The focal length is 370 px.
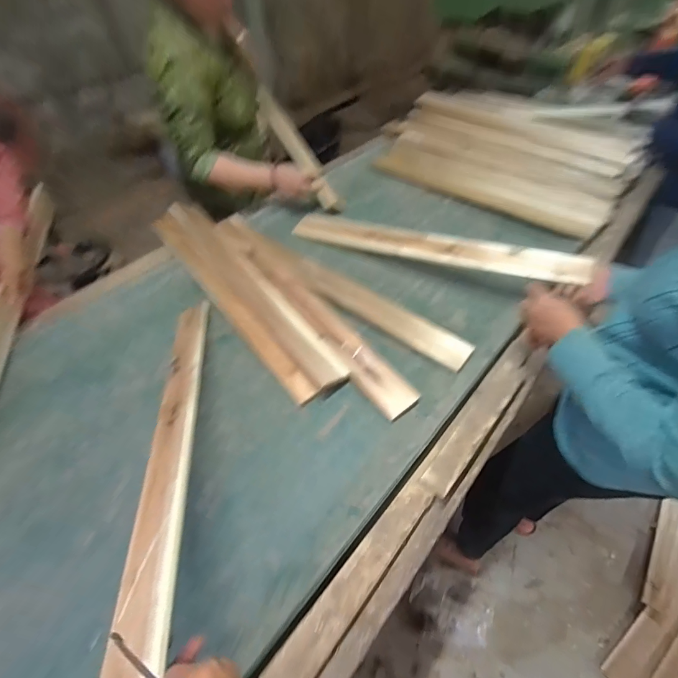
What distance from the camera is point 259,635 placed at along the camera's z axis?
0.462 m

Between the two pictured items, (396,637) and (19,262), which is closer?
(19,262)

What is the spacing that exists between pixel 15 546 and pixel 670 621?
67.63 inches

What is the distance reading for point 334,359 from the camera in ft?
2.440

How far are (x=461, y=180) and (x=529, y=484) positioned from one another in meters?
0.928

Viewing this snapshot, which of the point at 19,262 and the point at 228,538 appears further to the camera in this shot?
the point at 19,262

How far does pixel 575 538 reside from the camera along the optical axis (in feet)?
4.258

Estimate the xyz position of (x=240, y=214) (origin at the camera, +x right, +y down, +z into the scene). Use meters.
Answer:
(-0.292, -0.367, 1.086)

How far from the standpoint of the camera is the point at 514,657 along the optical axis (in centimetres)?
109.5

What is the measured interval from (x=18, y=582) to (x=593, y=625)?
149.7 centimetres

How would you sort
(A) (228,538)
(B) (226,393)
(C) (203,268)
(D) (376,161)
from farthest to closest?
(D) (376,161) → (C) (203,268) → (B) (226,393) → (A) (228,538)

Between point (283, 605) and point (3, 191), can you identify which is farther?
point (3, 191)

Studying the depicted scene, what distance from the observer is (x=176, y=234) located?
3.330ft

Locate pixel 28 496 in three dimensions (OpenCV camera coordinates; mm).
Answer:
(-516, 263, 611)

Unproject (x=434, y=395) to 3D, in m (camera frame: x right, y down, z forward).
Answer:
(0.181, 0.107, 0.695)

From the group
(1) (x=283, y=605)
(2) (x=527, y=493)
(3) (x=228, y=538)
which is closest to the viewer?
(1) (x=283, y=605)

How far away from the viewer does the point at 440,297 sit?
0.883 m

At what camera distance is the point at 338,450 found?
2.161 feet

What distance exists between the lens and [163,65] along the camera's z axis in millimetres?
897

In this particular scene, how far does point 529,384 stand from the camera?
743mm

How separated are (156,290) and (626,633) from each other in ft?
5.571

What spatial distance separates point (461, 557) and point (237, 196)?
140.4 cm

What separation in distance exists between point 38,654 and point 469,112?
183.5cm
